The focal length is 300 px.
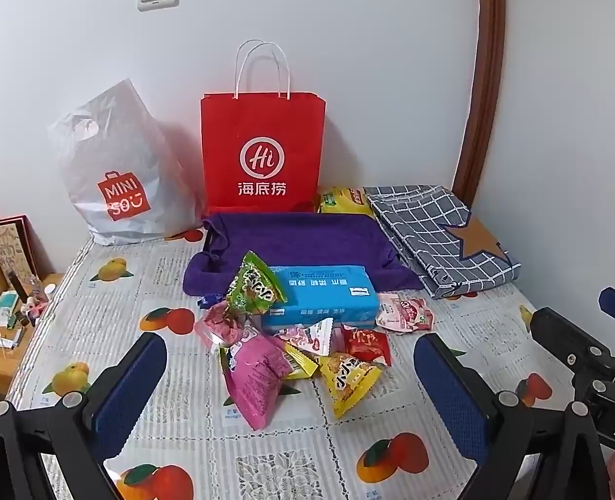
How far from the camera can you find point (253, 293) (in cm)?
33.7

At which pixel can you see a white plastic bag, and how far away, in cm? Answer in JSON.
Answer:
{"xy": [122, 175], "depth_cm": 45.1}

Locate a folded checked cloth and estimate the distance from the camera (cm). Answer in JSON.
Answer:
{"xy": [437, 233], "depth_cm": 62.5}

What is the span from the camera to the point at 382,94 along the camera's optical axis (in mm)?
627

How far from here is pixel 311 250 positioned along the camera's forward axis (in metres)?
0.563

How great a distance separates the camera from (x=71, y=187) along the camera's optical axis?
1.453ft

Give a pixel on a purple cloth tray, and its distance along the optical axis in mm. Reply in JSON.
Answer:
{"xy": [296, 248], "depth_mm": 567}

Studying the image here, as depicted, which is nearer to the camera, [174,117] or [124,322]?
[124,322]

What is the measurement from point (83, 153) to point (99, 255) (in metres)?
0.207

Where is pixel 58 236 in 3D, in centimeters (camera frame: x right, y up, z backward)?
(-70.0, 3.9, -62.7)

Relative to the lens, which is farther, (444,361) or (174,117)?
(174,117)

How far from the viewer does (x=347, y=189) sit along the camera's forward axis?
714 mm

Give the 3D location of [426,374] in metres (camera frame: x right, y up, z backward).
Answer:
(0.044, -0.045, -0.096)

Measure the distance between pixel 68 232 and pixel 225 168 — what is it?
52.2cm

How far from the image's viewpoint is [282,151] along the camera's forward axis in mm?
550

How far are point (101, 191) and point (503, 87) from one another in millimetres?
976

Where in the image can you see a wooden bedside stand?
(3, 364)

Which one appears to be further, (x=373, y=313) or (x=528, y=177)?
(x=528, y=177)

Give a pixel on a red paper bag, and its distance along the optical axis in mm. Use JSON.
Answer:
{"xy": [262, 156], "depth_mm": 550}

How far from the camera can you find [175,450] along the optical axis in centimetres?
23.5

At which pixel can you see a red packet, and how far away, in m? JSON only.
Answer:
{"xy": [367, 343], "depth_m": 0.361}

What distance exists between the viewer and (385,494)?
0.216 meters

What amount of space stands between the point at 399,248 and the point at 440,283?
142 mm
